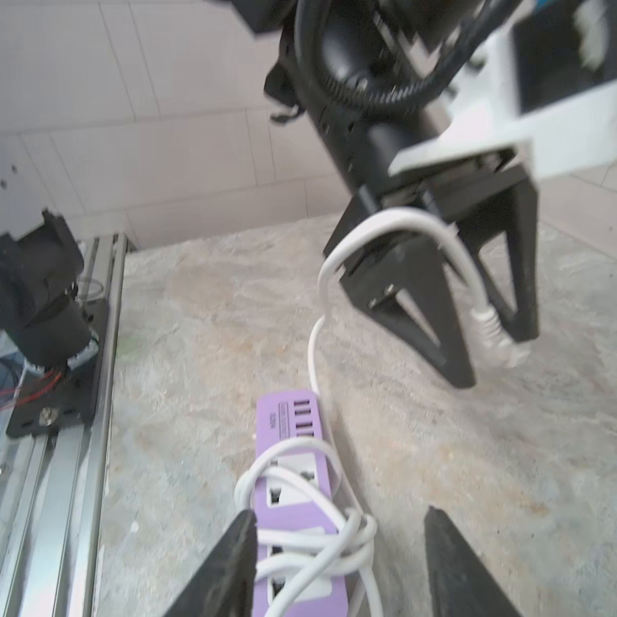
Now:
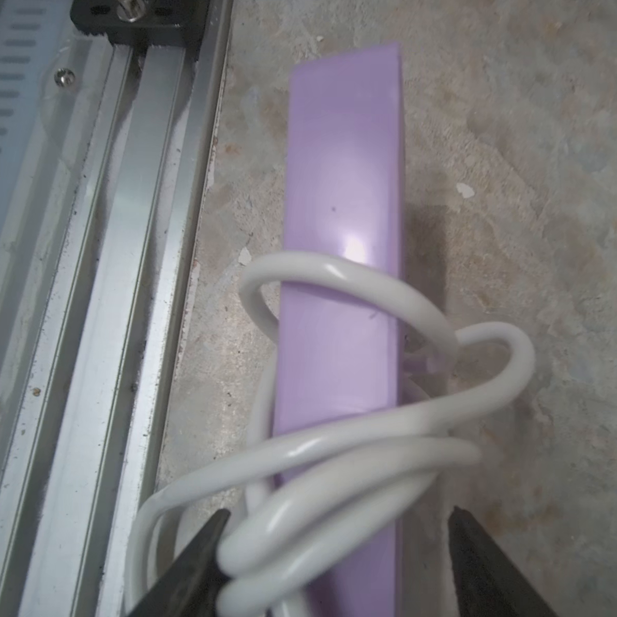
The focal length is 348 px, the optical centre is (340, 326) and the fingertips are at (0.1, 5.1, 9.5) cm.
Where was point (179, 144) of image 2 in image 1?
[83, 477]
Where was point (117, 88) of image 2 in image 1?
[38, 462]
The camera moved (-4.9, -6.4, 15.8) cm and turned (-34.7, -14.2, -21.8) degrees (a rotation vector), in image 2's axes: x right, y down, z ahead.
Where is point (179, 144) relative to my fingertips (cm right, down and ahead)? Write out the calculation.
Same point in image 1: (83, 477)
Lens distortion: small, but non-square pixels can throw off triangulation
Depth ≈ 18.5 cm
Right of the camera ≈ -8.6 cm
Down from the camera ≈ -9.1 cm
Offset = (right, down, depth) - fingertips = (-8.6, -9.1, 18.5) - (0.1, 5.1, 9.5) = (-8.7, -14.2, 9.0) cm
Between the fingers? no
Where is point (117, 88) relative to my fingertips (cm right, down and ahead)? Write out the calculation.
Same point in image 1: (38, 462)
Lens distortion: small, but non-square pixels can throw off triangulation
Depth ≈ 19.4 cm
Right of the camera ≈ -12.4 cm
Down from the camera ≈ -12.4 cm
Offset = (right, down, depth) - fingertips = (-12.4, -12.4, 19.4) - (0.1, 5.1, 9.5) = (-12.5, -17.5, 9.9) cm
Between the fingers? no
